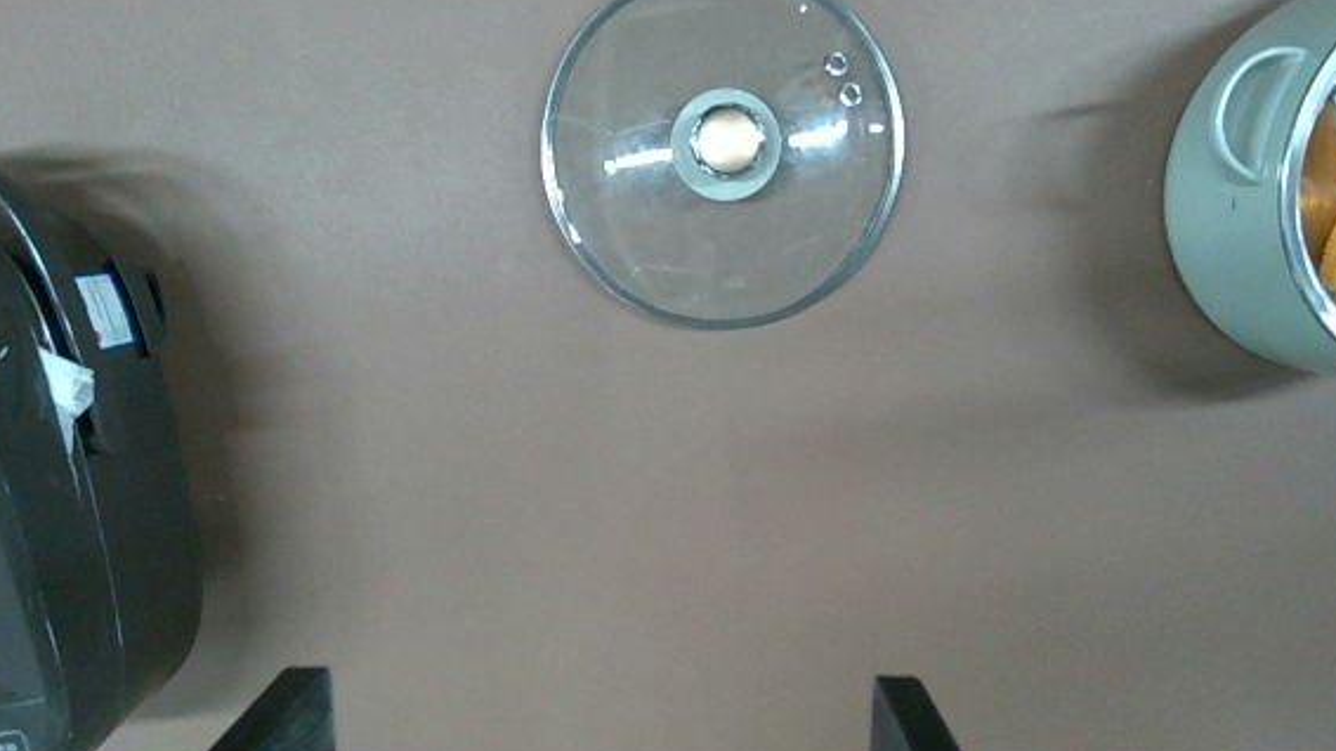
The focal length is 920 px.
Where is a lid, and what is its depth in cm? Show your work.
Position in the image: (629, 204)
Endpoints: (541, 144), (902, 144)
Size in the image = 902 - 541 = 361 px
Real size ~ 24.2 cm
Depth = focal length * real size / size in the image = 920 * 24.2 / 361 = 61.7 cm
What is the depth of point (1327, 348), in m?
0.511
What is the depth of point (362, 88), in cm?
60.9
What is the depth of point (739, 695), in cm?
68.1
